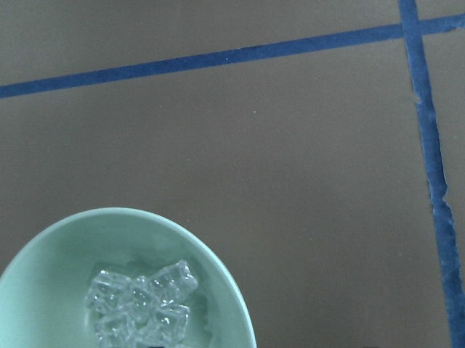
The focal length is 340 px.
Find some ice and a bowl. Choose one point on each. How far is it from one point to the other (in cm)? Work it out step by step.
Ice: at (173, 282), depth ≈ 19.5 cm
Bowl: at (133, 242), depth ≈ 18.7 cm
Gap in the image plane ≈ 3.2 cm
Depth gap = 19.5 − 18.7 = 0.8 cm
Distance = √(gap in the image plane² + depth gap²) = √(3.2² + 0.8²) = 3.3 cm
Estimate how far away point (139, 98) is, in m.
0.231
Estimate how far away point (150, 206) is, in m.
0.216
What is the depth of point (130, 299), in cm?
19.6
